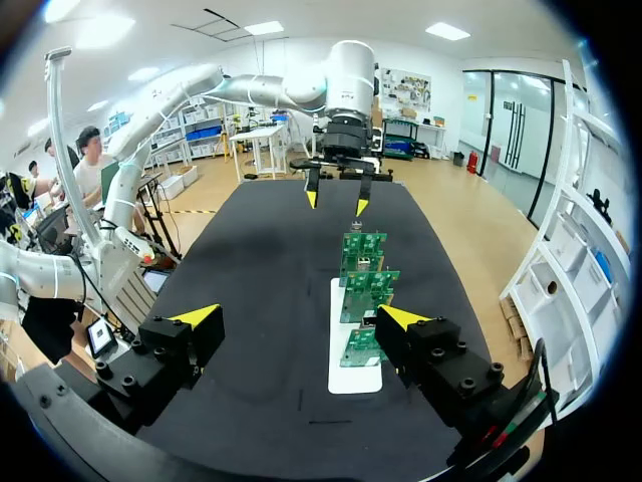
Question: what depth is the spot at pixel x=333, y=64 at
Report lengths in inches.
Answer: 13.1

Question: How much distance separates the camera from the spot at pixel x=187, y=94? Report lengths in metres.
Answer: 0.512

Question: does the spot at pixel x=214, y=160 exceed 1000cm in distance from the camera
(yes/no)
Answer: no

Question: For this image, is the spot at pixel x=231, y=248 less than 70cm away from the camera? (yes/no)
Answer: yes

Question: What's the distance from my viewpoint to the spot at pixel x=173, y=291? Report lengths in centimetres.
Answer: 39.1

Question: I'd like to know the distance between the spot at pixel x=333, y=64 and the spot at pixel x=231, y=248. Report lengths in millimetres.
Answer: 489

